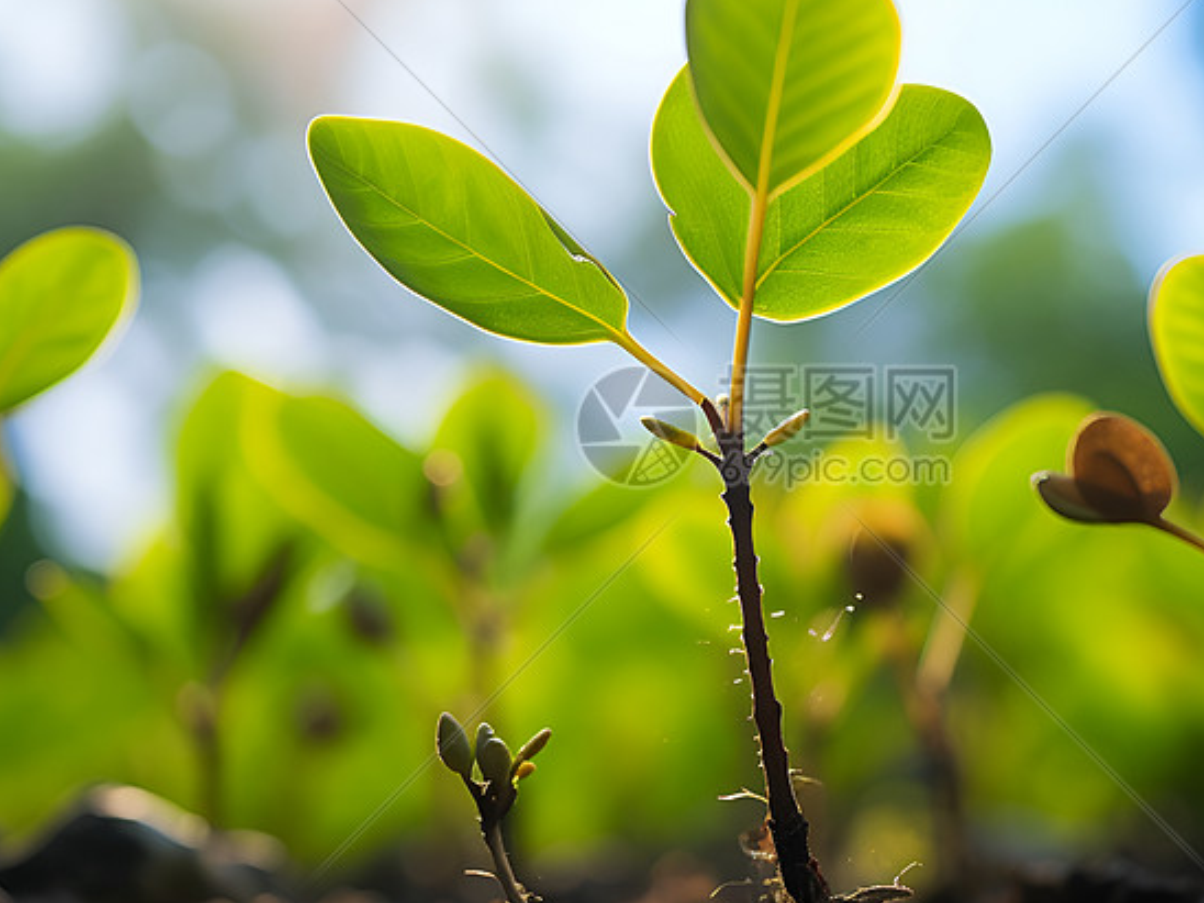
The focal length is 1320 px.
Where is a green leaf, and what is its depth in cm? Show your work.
Pixel: (825, 207)
Opposite edges: (675, 225), (983, 176)
Span in pixels = sqrt((983 - 675)**2 + (225 - 176)**2) = 312 px
Physical span ~ 4.9 cm
Depth = focal length * physical span / span in pixels = 1320 * 4.9 / 312 = 20.7 cm
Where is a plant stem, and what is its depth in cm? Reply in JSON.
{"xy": [772, 719], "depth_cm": 18.8}
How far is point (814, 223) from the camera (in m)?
0.208
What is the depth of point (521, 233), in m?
0.199
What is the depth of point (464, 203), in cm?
19.7
